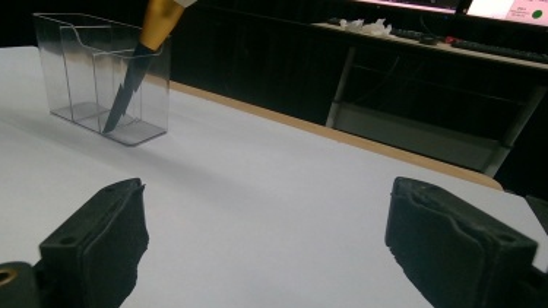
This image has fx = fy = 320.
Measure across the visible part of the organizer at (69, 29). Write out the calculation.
True size ≈ 12.4 cm
Edges: (98, 132), (103, 19)
Apparent size = √((103 - 98)² + (132 - 19)²) = 113 px
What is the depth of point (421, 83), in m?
1.559
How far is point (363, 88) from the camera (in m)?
1.658
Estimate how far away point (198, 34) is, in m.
1.543
